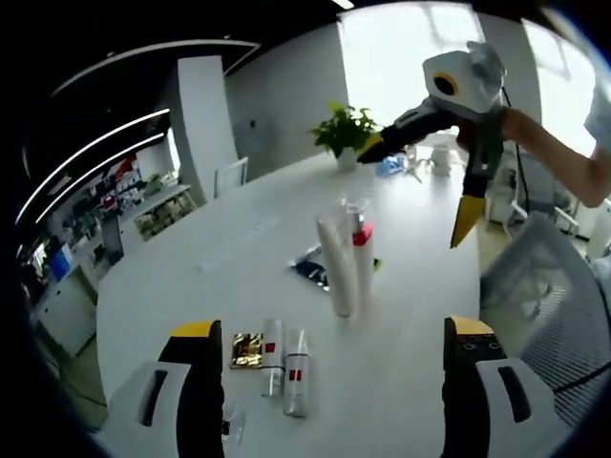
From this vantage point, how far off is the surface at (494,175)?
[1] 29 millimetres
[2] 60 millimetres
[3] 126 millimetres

3

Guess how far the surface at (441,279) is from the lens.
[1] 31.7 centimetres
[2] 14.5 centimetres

1

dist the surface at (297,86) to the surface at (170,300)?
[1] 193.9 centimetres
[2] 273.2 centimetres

2

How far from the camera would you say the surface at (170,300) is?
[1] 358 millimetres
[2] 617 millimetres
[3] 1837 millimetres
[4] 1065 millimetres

1

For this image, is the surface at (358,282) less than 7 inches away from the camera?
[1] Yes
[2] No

2

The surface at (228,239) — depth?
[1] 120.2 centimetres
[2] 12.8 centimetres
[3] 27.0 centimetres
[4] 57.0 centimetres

4

